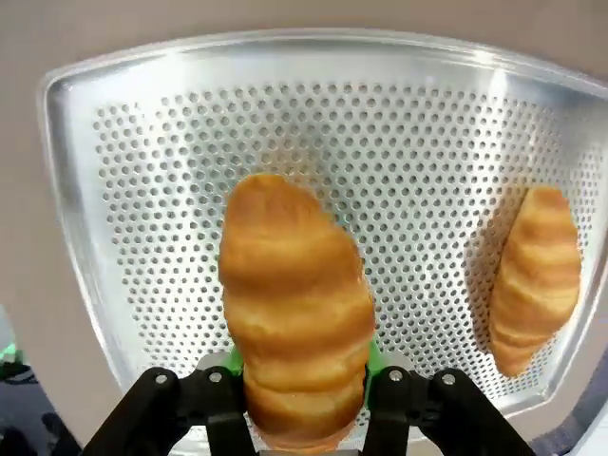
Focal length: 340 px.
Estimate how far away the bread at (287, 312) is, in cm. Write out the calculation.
True size ≈ 4.6 cm
Endpoints: (229, 327), (370, 293)
Apparent size = √((370 - 229)² + (327 - 293)²) = 145 px
Distance = focal length · true size / apparent size = 340 · 4.6 / 145 = 10.8 cm
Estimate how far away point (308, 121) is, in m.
0.170
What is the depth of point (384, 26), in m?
0.154
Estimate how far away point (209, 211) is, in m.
0.187
